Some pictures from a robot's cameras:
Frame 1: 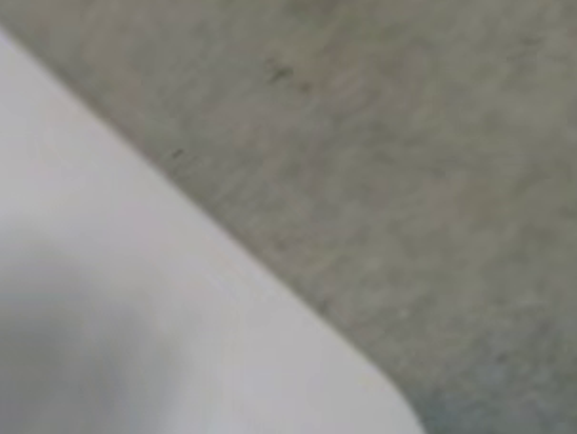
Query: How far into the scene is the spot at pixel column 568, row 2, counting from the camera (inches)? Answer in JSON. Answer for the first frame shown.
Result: {"answer_in": 20.6}
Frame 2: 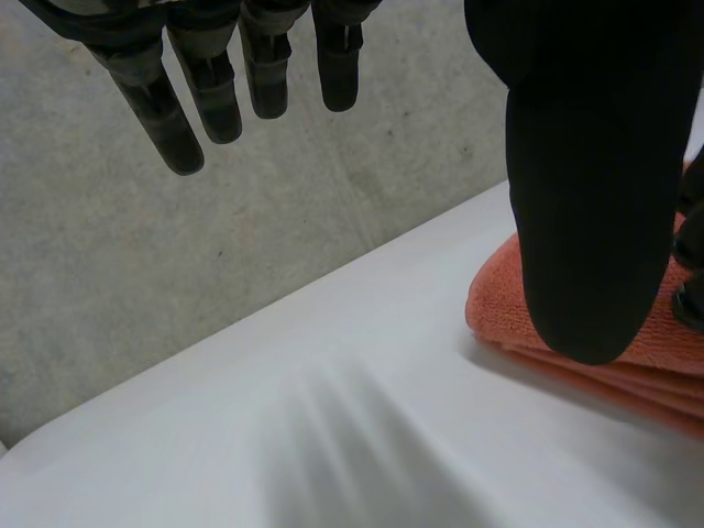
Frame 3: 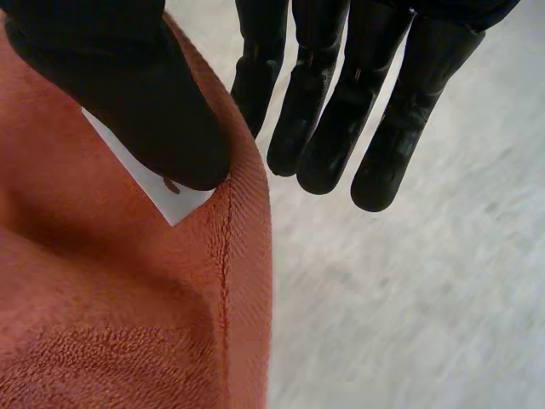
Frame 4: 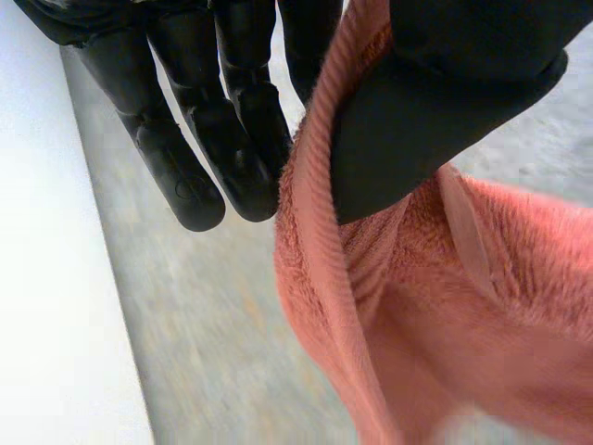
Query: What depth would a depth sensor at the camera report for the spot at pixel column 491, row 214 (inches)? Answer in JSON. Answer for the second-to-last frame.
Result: {"answer_in": 22.3}
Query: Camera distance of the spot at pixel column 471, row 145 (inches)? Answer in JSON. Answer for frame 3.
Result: {"answer_in": 23.8}
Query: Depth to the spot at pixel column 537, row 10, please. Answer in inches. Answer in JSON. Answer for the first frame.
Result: {"answer_in": 20.9}
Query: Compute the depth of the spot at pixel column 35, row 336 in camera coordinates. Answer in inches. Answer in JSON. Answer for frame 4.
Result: {"answer_in": 22.1}
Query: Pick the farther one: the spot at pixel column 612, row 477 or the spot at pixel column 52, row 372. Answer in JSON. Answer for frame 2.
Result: {"answer": "spot at pixel column 52, row 372"}
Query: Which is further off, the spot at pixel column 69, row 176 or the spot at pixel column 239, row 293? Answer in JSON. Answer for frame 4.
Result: {"answer": "spot at pixel column 69, row 176"}
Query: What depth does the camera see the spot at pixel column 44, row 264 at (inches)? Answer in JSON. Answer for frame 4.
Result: {"answer_in": 25.0}
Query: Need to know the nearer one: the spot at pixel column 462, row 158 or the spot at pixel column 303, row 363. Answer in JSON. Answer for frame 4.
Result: {"answer": "spot at pixel column 303, row 363"}
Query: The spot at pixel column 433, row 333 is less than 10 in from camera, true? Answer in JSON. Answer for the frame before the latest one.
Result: {"answer": false}
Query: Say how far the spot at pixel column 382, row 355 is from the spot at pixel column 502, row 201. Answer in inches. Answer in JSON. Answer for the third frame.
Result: {"answer_in": 13.0}
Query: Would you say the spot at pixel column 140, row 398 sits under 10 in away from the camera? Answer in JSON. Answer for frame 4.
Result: {"answer": false}
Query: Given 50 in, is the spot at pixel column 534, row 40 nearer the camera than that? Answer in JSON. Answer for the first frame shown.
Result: {"answer": true}
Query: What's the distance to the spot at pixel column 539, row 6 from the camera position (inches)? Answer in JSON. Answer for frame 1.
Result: {"answer_in": 20.8}
